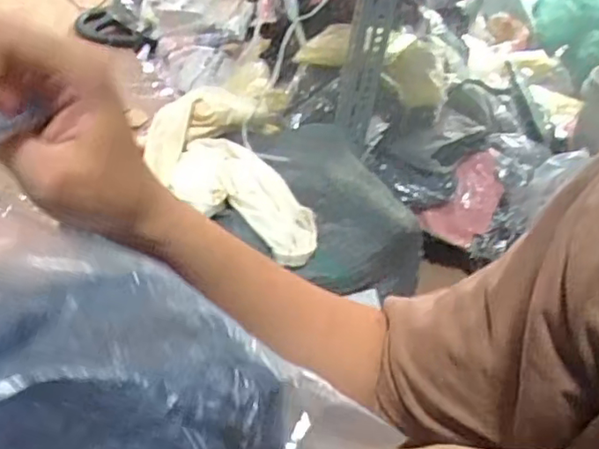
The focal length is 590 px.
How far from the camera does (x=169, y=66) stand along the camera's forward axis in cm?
209.9

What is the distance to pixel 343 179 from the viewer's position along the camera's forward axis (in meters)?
1.039

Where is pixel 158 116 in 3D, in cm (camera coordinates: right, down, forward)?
(-27.0, -20.6, 110.8)

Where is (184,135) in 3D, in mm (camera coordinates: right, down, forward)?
(-223, -172, 1120)

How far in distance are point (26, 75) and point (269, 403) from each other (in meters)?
0.165

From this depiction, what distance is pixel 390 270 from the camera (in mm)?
1017

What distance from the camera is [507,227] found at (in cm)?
137.2

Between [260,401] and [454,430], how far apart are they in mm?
173

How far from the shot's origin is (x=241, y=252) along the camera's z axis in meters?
0.345

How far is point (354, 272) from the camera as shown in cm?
97.8

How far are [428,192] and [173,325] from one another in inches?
44.29

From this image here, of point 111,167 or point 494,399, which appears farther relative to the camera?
point 494,399

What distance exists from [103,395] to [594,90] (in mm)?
1702

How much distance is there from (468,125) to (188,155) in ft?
2.199

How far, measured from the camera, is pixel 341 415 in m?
0.246

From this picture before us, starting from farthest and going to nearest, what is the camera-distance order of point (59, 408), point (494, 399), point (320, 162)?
point (320, 162), point (494, 399), point (59, 408)

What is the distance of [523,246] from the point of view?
12.39 inches

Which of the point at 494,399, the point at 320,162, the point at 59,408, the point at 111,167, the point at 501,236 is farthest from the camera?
the point at 501,236

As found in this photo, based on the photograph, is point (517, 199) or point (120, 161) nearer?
point (120, 161)

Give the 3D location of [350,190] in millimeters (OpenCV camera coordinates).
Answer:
(84, -57, 1026)

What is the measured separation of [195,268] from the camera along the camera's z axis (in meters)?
0.313

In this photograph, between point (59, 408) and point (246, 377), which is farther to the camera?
point (246, 377)

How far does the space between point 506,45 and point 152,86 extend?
135.7 centimetres
